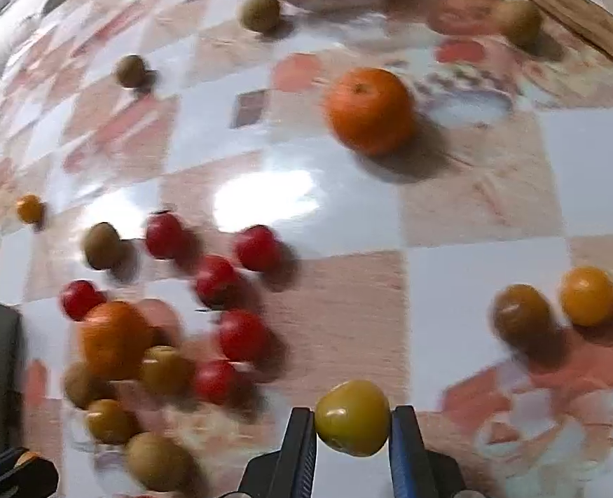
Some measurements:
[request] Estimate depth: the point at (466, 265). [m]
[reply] 0.157
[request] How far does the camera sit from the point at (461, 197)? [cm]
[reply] 16.8
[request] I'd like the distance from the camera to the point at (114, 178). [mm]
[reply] 258
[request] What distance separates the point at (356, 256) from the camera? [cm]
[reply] 17.6
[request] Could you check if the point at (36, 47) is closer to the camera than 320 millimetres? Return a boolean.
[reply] False
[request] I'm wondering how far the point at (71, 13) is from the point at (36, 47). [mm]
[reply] 65
